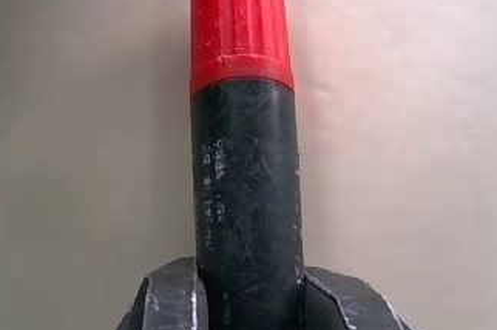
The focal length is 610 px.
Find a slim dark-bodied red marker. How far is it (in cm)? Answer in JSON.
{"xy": [244, 131], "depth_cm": 9.5}
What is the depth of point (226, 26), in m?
0.101
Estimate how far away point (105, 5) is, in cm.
12.4
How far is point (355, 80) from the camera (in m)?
0.117
